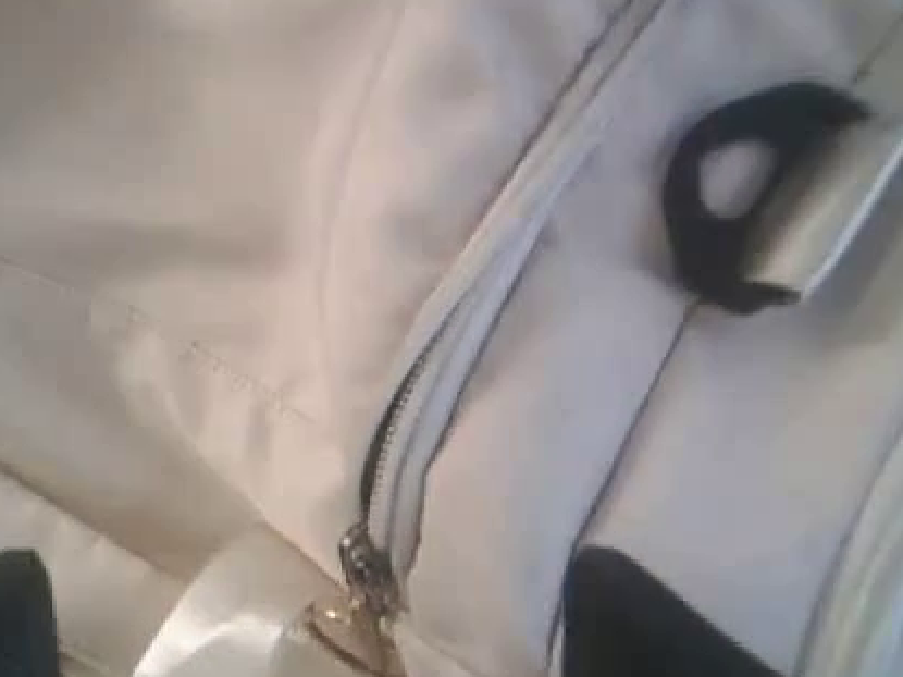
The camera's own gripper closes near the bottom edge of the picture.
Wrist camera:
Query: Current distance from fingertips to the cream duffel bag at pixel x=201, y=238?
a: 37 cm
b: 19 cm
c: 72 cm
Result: b
